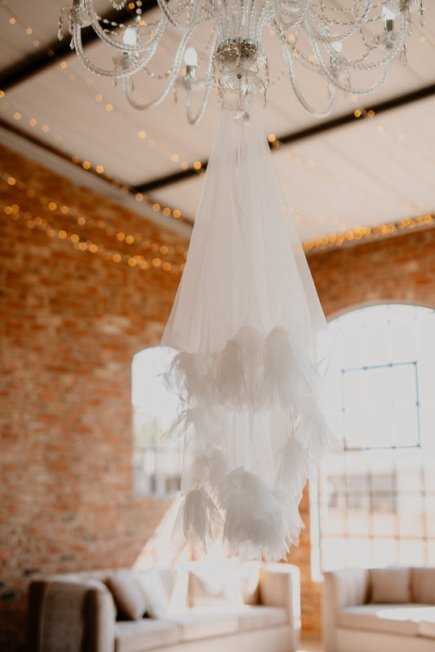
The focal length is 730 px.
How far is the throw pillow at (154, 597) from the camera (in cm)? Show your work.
Opposite edges: (146, 570), (161, 618)
Real size ≈ 38.0 cm
Apparent size = √((161 − 146)² + (618 − 570)²) = 50 px
Depth = focal length × real size / apparent size = 730 × 38.0 / 50 = 554.8 cm
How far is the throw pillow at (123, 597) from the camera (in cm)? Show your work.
Opposite edges: (114, 571), (137, 620)
Real size ≈ 39.7 cm
Apparent size = √((137 − 114)² + (620 − 571)²) = 54 px
Depth = focal length × real size / apparent size = 730 × 39.7 / 54 = 536.7 cm
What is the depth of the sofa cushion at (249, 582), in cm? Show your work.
Opposite edges: (250, 561), (247, 603)
Real size ≈ 36.5 cm
Apparent size = √((250 − 247)² + (603 − 561)²) = 42 px
Depth = focal length × real size / apparent size = 730 × 36.5 / 42 = 634.4 cm
